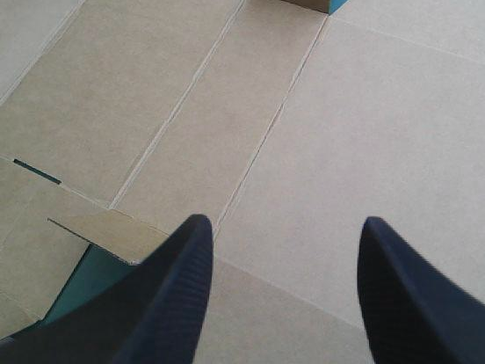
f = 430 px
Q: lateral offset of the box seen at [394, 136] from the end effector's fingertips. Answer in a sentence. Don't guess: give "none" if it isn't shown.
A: The lateral offset of the box seen at [394, 136] from the gripper fingertips is 105 mm to the right.
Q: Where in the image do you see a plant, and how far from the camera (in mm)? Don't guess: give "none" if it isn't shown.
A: none
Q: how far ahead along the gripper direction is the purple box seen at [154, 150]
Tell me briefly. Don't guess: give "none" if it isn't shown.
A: none
